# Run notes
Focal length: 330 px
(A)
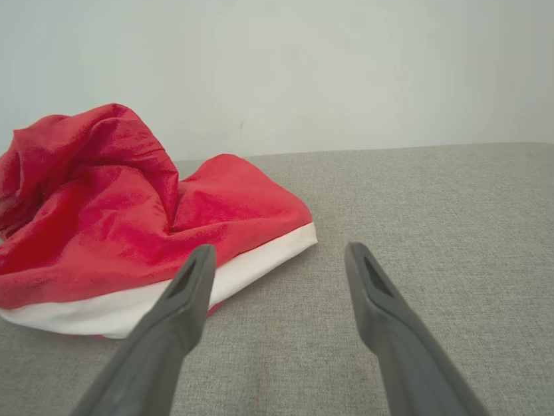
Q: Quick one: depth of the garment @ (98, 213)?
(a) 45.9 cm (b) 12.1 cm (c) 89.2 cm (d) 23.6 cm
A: (d)
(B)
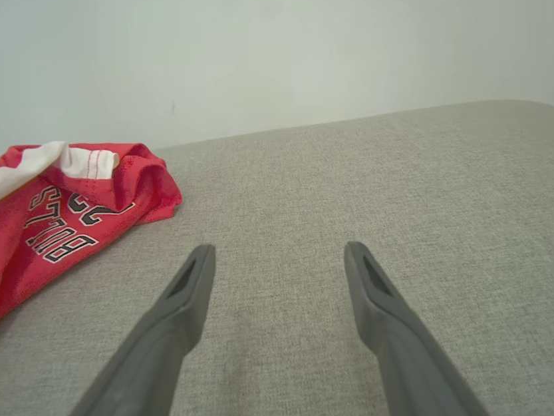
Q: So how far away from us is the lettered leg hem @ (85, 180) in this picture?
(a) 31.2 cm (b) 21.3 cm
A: (b)
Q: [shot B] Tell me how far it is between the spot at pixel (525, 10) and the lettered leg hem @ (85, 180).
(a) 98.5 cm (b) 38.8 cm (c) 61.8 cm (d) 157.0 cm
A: (c)
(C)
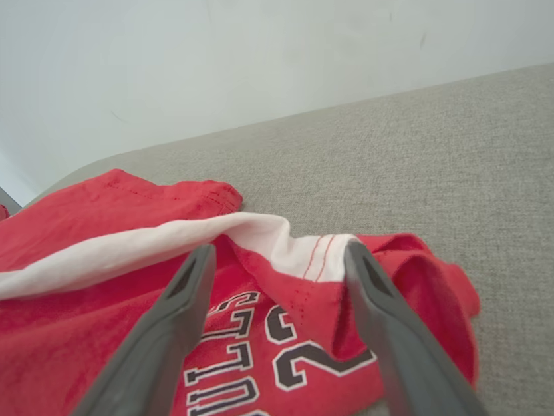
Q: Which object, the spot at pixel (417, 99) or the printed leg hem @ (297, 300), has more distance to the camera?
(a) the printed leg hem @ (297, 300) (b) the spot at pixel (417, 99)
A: (b)
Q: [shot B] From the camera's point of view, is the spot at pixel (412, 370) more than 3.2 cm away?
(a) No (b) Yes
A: (b)
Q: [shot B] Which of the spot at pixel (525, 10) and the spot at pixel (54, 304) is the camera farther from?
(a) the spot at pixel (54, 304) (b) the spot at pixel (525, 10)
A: (b)
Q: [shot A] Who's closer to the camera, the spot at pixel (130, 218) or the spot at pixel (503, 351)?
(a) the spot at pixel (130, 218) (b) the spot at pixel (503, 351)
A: (b)
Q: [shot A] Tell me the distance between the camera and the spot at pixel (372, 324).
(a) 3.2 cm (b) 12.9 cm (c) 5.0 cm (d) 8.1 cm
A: (d)
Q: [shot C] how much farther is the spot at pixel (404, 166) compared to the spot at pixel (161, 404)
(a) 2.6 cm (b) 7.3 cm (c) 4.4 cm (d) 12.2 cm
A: (d)
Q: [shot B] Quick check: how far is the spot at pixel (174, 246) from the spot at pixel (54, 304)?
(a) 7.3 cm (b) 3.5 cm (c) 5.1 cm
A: (a)
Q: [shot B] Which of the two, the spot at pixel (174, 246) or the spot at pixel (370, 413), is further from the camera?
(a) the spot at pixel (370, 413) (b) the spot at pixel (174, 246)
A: (b)
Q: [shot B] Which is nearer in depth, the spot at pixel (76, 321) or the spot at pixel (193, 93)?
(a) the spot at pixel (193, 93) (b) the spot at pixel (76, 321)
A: (b)
